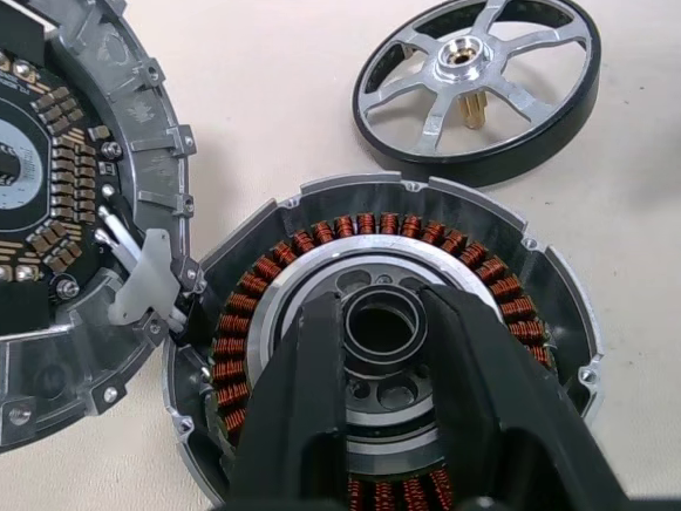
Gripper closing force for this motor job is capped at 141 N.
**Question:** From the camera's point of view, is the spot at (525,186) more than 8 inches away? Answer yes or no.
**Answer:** No

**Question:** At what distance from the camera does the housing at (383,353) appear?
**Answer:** 3.9 inches

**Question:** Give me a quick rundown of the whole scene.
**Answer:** An opened motor sits on a pale surface, with a ring of copper windings inside a grey casing and two black gripper fingers reaching over its center. A spoked wheel with a black rim and a brass-coloured gear-like shaft lies at the upper right. On the left is another grey casing part holding a round circuit board with white wires.

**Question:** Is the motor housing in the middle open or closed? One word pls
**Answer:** Open

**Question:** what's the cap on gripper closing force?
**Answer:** The gripper closing force is capped at 141 N.

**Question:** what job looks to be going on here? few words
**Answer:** Assembling or disassembling an electric motor

